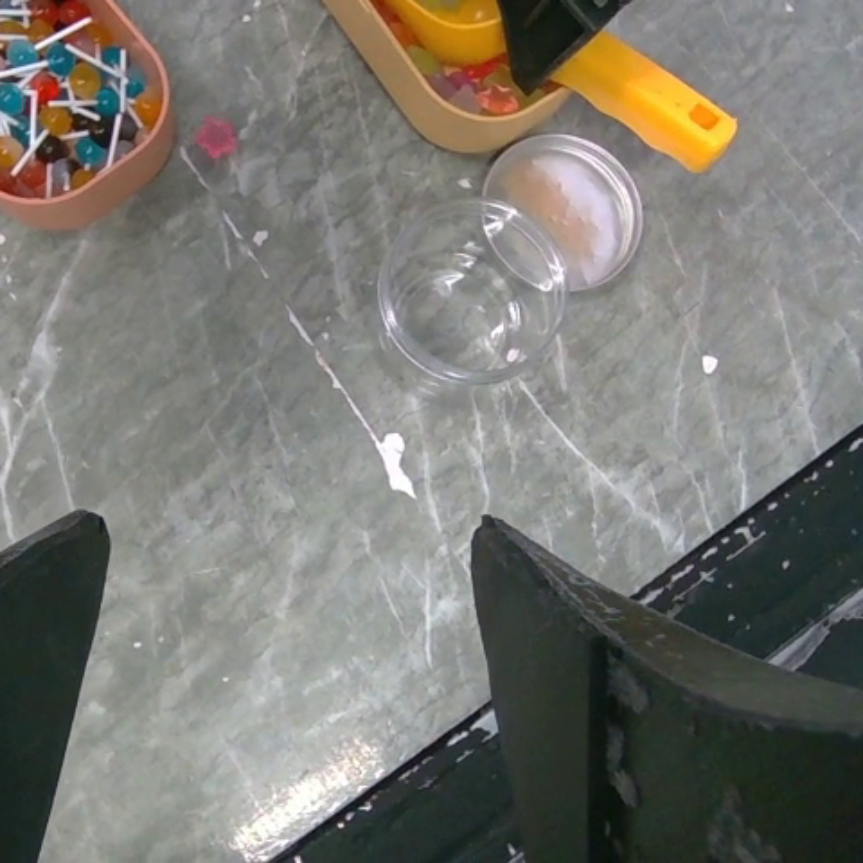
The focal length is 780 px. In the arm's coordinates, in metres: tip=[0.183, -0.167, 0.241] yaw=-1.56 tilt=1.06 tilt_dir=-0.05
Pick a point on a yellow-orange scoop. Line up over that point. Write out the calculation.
Yellow-orange scoop: at (608, 72)
Where the gripper would land: (255, 551)
Gap right in the picture ≈ 0.150 m
Gap up in the picture ≈ 0.210 m
Picture right, in the arm's axes = (cos(yaw), sin(yaw)) = (cos(-1.56), sin(-1.56)) = (0.011, -1.000)
Picture up, in the arm's axes = (-sin(yaw), cos(yaw)) = (1.000, 0.011)
Move = gap right × picture right + gap up × picture up = 0.150 × (0.011, -1.000) + 0.210 × (1.000, 0.011) = (0.212, -0.148) m
Target = tip + move = (0.183, -0.167) + (0.212, -0.148) = (0.395, -0.315) m
Length of the move = √(0.212² + (-0.148)²) = 0.259 m
Lined up to begin with (within 0.02 m)? 0.259 ≥ 0.02, so no
